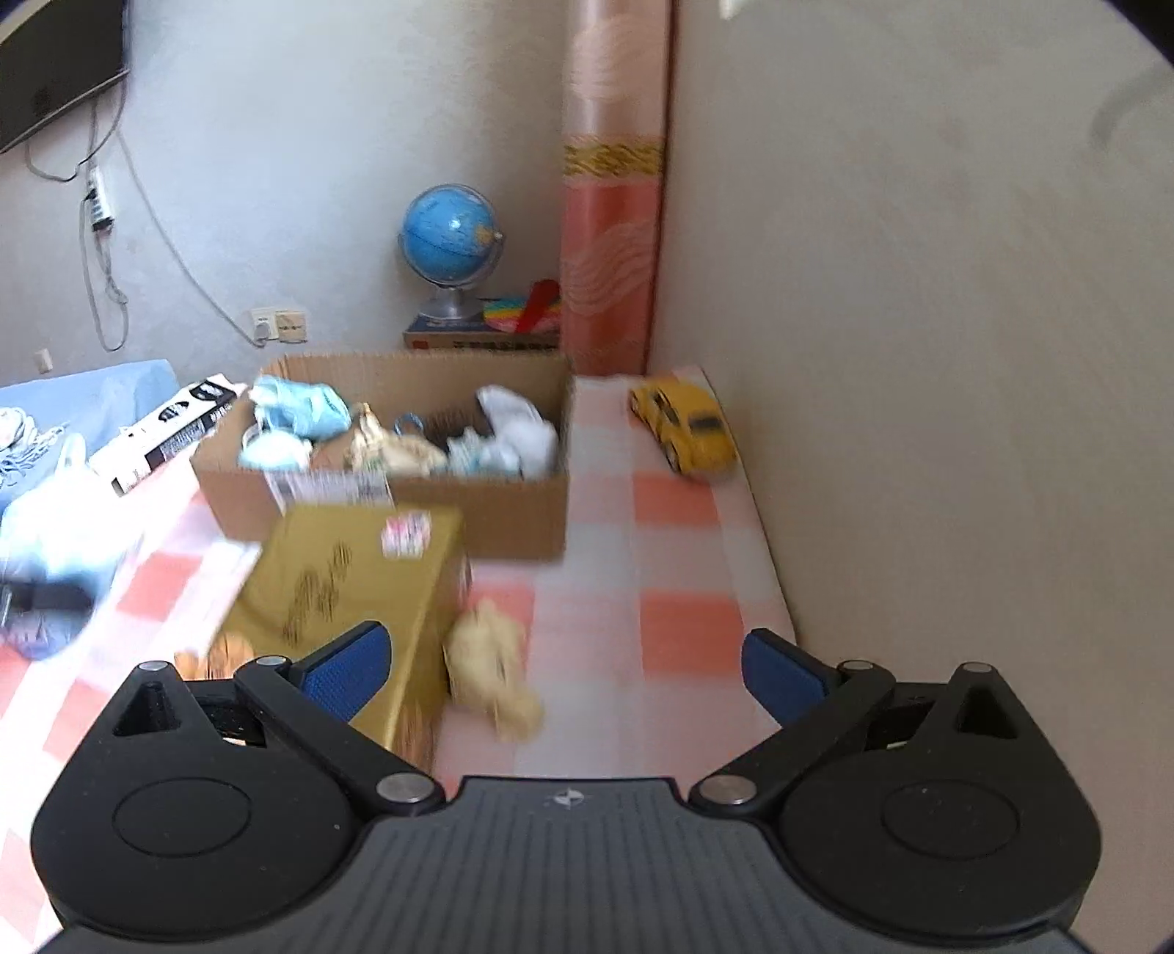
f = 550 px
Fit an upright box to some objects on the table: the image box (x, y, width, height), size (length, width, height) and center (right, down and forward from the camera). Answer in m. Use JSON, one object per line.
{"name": "beige figurine", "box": [444, 600, 100, 141], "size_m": [0.055, 0.036, 0.030], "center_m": [-0.042, 0.088, 0.228]}

